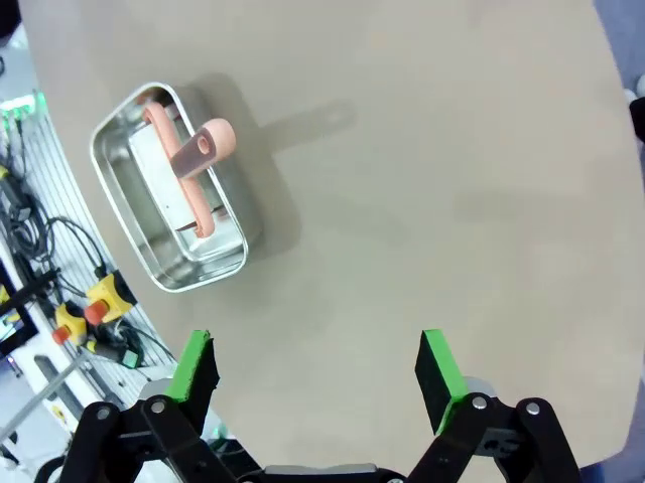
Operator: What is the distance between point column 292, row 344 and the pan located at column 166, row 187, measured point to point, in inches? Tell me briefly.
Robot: 8.6 inches
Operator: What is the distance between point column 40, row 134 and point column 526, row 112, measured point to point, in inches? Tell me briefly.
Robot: 32.5 inches
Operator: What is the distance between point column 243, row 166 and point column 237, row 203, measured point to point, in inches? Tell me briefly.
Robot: 1.7 inches
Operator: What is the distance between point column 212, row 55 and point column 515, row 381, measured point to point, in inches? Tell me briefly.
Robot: 18.3 inches
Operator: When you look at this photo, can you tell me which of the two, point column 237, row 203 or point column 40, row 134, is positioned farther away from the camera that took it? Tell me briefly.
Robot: point column 40, row 134
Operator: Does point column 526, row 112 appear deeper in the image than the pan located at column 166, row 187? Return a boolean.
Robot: False
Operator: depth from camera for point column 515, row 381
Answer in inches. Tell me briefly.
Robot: About 13.9 inches.
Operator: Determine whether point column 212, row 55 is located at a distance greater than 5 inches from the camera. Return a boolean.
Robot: True
